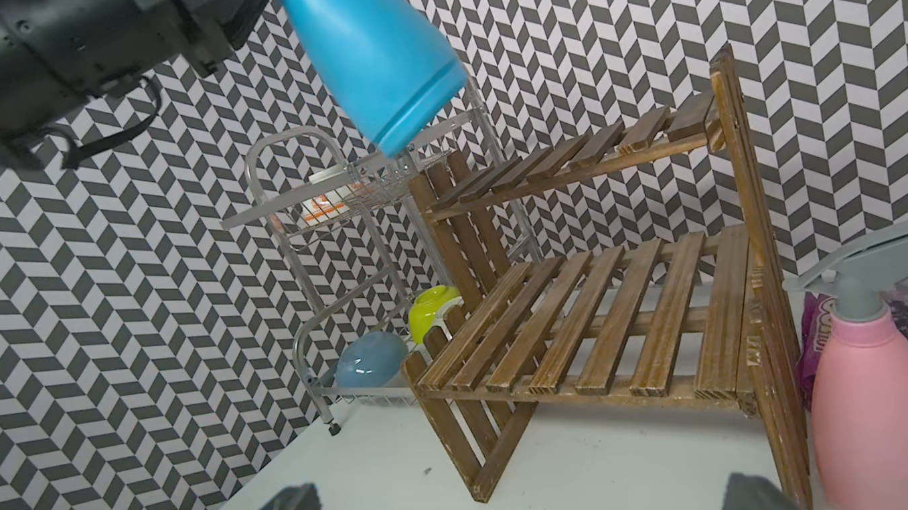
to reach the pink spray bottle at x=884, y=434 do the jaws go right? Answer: yes
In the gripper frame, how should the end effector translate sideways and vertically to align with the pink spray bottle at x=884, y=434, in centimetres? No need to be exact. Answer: right: 23 centimetres, down: 13 centimetres
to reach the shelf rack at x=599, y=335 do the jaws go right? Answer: yes
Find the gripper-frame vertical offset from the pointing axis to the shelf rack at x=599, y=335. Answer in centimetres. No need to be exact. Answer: down: 14 centimetres
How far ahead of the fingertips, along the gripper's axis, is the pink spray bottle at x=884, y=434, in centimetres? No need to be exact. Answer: 13 centimetres
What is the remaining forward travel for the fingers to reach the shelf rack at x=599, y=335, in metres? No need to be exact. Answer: 0.23 metres
